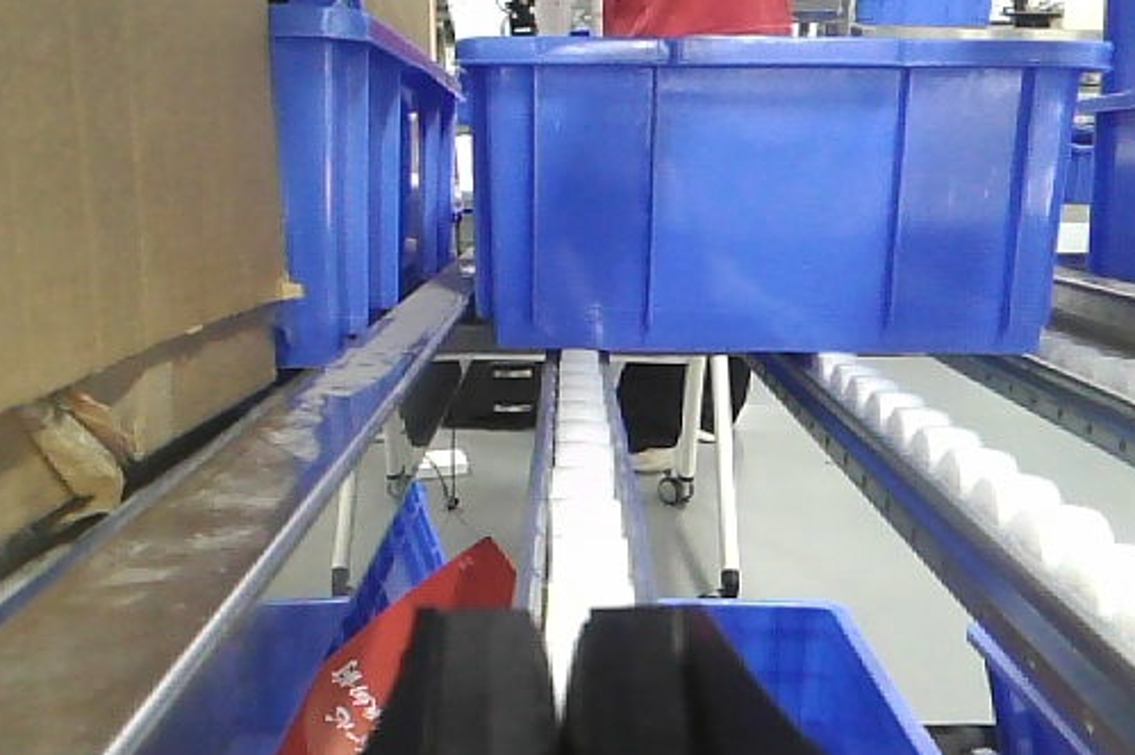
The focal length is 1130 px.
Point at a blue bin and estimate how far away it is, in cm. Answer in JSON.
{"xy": [697, 194], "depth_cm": 62.7}
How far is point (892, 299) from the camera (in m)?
0.65
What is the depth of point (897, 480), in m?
0.47
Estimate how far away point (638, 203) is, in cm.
63.1
